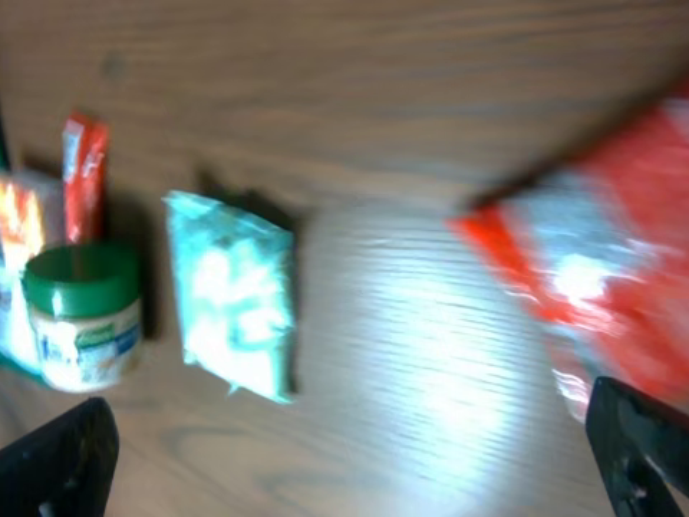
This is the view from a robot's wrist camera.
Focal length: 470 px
[request] Which is closer to the camera if you compare pixel column 365, row 484 and pixel column 296, row 69?
[reply] pixel column 296, row 69
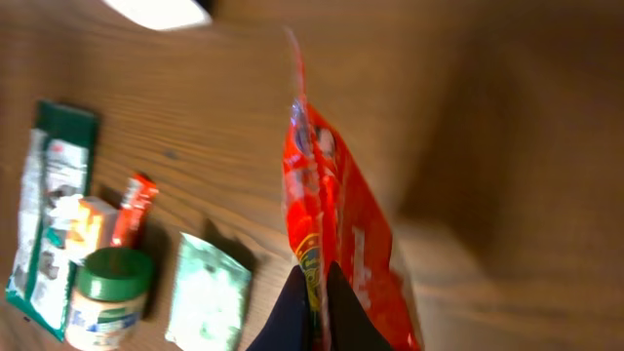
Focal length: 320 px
[request] Which is closer to the camera if you compare pixel column 426, row 292 and pixel column 49, row 276?
[reply] pixel column 426, row 292
